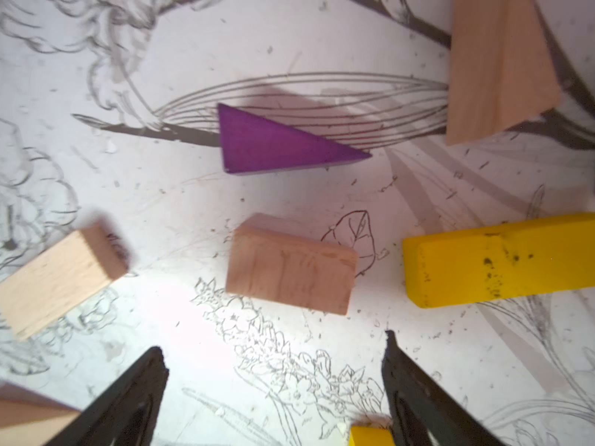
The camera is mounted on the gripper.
> Would sliding the yellow bar near <551, 254> a little leftward in the image bring it nearer to the pale wooden block near <80, 265>?
Yes.
> Tracing a straight line with your finger from the pale wooden block near <80, 265> toward the yellow bar near <551, 254>, do you move right or left?
Right.
